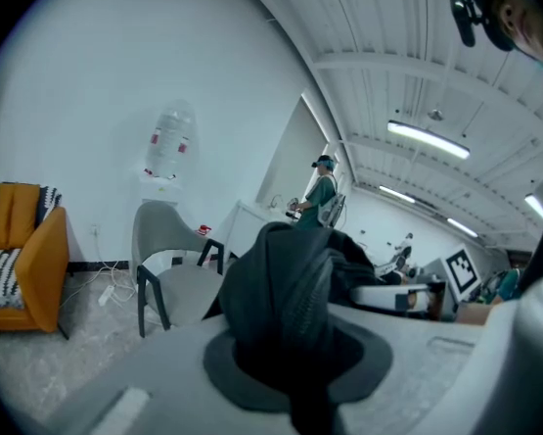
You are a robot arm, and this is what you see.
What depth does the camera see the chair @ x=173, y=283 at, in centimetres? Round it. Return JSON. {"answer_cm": 67}
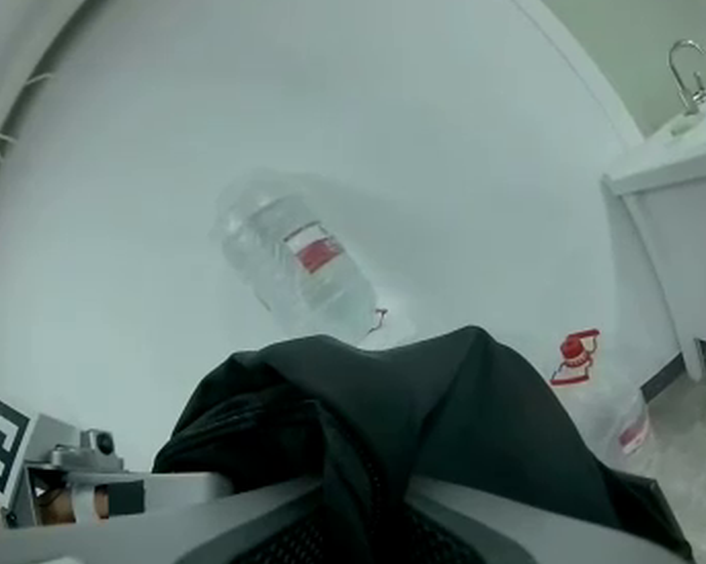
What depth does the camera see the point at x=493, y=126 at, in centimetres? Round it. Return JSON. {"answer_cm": 83}
